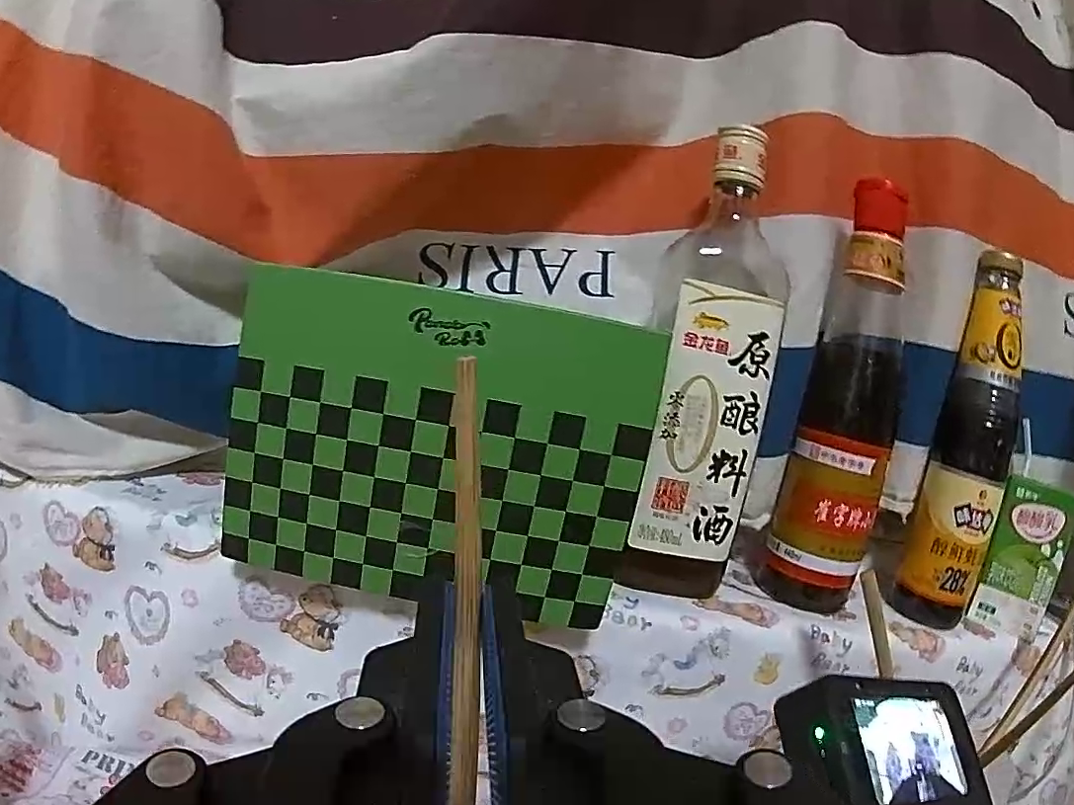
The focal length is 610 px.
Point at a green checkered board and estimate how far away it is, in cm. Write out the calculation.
Pixel: (344, 444)
Endpoints: (231, 409), (640, 482)
Apparent size = √((640 − 231)² + (482 − 409)²) = 415 px
Actual size ≈ 17.4 cm
Depth = focal length × actual size ÷ apparent size = 610 × 17.4 ÷ 415 = 25.6 cm
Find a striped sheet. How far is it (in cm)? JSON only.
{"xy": [141, 40], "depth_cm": 23.6}
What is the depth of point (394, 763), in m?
0.072
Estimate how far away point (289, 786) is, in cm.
6.1
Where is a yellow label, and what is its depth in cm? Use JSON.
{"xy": [953, 517], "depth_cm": 28.1}
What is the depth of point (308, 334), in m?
0.237
